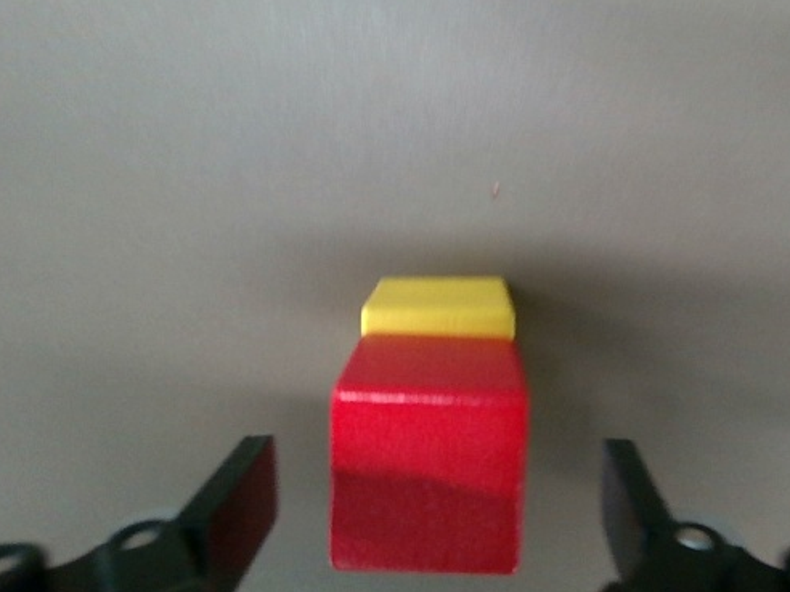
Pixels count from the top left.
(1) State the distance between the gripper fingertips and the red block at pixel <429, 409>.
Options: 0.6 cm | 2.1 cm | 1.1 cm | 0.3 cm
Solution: 2.1 cm
